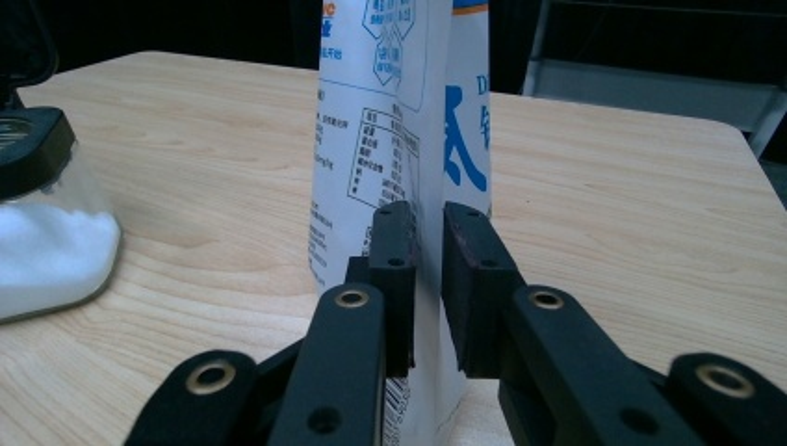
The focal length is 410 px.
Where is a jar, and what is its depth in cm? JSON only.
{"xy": [58, 223], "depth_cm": 21.1}
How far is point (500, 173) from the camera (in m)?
0.307
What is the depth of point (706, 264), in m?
0.222
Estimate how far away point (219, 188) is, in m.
0.299
